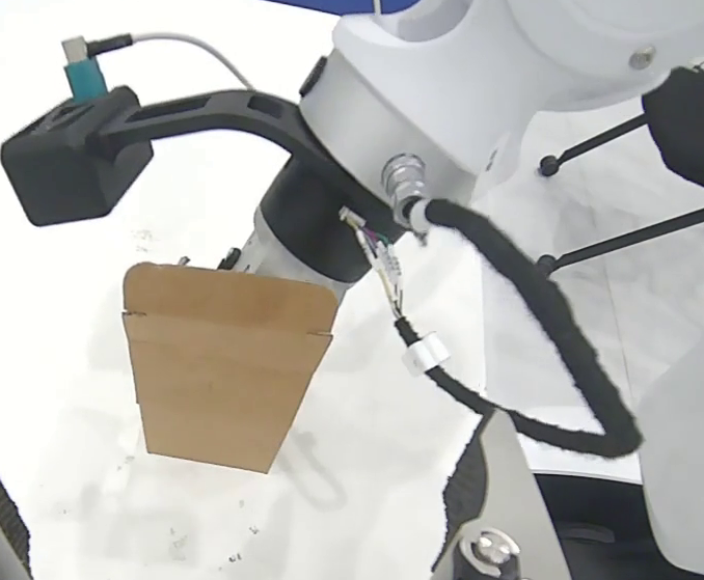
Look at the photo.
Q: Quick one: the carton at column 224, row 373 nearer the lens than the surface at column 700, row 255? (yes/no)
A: Yes
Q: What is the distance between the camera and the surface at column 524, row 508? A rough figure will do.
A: 10 cm
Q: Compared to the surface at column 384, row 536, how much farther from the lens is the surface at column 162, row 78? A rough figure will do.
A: 22 cm
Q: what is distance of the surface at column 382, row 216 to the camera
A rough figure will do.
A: 19 cm
